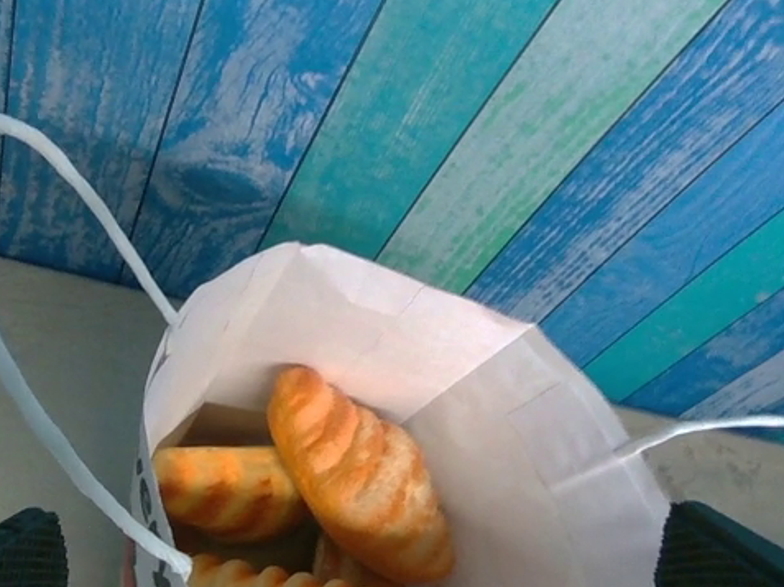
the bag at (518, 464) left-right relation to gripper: Right
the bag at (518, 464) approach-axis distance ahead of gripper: 18 cm
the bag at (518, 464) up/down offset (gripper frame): Down 13 cm
